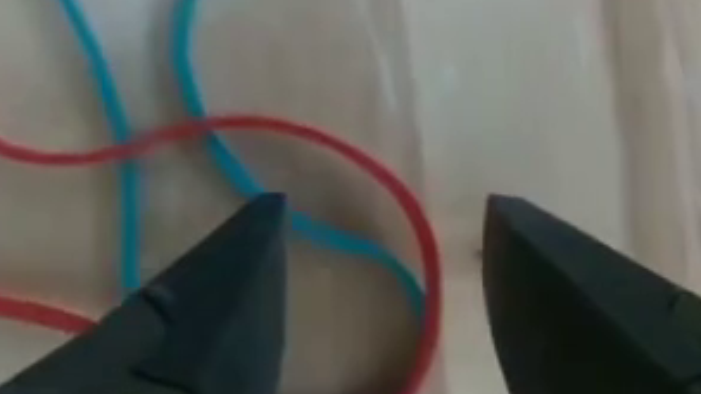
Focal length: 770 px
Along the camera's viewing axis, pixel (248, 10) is 11.0 cm out.
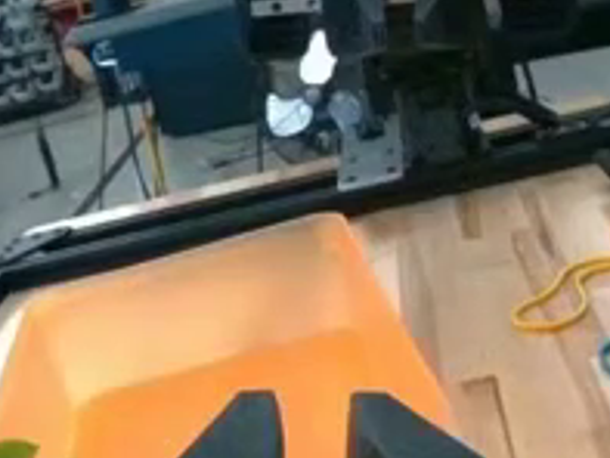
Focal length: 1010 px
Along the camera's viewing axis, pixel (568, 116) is 58.6 cm out.
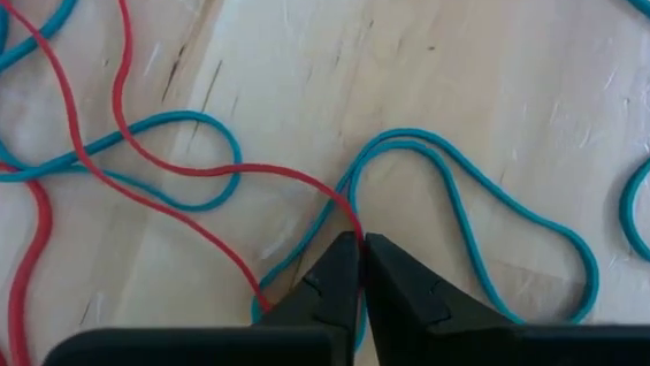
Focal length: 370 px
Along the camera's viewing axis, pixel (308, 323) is 5.9 cm out.
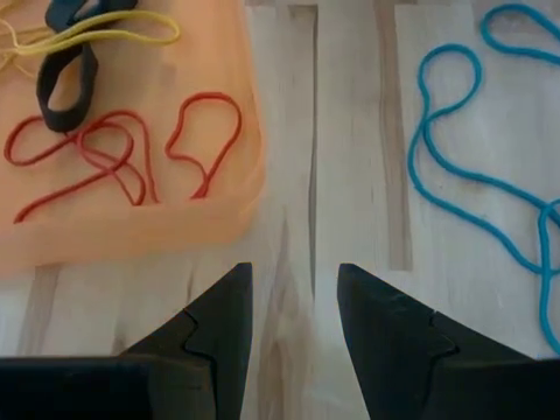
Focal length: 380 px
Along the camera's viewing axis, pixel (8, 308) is 16.7 cm out.
